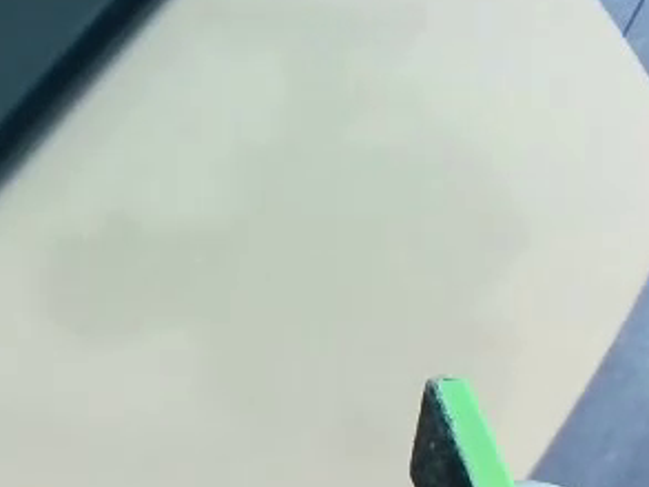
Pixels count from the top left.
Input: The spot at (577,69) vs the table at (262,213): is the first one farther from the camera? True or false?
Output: True.
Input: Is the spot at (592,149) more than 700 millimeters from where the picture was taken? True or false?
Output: False.
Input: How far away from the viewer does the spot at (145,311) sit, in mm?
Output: 287
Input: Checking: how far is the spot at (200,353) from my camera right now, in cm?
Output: 29.9
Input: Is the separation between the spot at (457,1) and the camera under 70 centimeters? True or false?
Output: True.
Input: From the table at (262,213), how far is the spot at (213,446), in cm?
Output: 9.3
